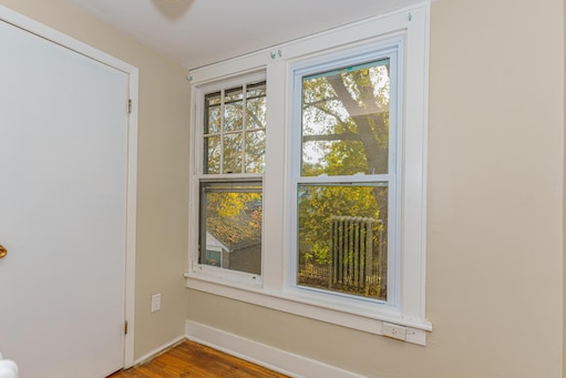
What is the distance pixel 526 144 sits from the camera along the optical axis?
59.5 inches

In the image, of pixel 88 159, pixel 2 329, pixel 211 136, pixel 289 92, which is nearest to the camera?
pixel 2 329

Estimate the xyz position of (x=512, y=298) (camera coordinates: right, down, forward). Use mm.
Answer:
(1079, 526, 1509)

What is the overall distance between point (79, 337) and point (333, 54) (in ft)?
7.62

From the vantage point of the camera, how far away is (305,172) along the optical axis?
2056 millimetres

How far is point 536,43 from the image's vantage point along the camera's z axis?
151 centimetres

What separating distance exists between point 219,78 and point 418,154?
154 centimetres

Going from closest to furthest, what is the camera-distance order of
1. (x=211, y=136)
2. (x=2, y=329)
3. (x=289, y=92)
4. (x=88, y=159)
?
(x=2, y=329), (x=88, y=159), (x=289, y=92), (x=211, y=136)

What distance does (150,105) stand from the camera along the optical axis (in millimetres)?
2061

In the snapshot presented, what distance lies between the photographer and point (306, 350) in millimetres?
1925

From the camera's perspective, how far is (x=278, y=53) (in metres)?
2.07

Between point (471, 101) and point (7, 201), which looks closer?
point (7, 201)

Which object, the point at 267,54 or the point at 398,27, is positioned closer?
the point at 398,27

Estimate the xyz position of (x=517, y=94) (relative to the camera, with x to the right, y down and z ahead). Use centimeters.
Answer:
(110, -44, 153)

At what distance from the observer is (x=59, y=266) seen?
1.53 m

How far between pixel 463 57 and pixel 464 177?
2.02 feet

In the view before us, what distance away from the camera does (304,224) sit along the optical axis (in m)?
2.05

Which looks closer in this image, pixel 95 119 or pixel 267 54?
pixel 95 119

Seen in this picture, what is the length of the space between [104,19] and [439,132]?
6.76 ft

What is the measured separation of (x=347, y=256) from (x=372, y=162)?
607mm

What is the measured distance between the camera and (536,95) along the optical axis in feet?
4.92

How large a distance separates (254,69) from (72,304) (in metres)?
1.94

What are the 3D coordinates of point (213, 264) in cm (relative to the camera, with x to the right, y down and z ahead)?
(-59, 63, 238)
